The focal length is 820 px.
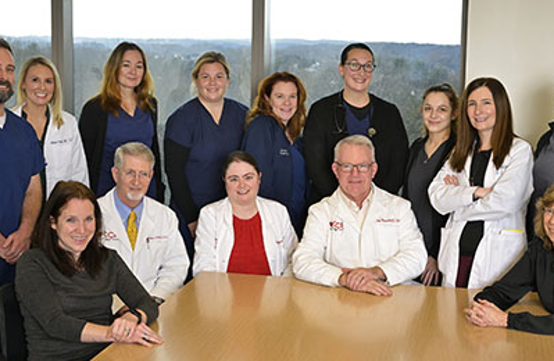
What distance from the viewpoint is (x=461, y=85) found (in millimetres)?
5137

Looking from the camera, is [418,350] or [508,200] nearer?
[418,350]

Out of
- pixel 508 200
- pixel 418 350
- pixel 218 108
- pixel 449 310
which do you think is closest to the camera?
pixel 418 350

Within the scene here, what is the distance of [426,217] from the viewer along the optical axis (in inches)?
160

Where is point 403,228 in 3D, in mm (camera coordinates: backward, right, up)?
(-3714, 573, -217)

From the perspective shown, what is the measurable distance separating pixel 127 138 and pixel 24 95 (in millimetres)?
572

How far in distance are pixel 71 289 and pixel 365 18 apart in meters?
3.07

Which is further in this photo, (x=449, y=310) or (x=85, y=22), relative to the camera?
(x=85, y=22)

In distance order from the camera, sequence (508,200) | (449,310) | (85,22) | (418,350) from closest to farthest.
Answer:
1. (418,350)
2. (449,310)
3. (508,200)
4. (85,22)

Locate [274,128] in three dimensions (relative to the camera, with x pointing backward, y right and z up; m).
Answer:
(-4.42, -0.01, 0.28)

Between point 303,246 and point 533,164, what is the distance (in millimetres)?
1239

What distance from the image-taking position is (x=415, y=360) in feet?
7.92

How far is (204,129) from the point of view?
4523mm

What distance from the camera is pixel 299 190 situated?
449 centimetres

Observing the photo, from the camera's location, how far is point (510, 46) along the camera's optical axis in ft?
16.0

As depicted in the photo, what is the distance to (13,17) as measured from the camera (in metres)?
5.82

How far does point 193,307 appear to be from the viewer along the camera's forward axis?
304cm

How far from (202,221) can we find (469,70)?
203cm

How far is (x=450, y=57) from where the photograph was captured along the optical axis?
5.26 metres

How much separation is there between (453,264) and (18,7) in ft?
12.0

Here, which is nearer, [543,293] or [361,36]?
[543,293]

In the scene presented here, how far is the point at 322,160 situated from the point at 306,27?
141 cm

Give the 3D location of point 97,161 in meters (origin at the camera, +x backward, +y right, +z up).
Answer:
(-4.59, -0.98, 0.10)
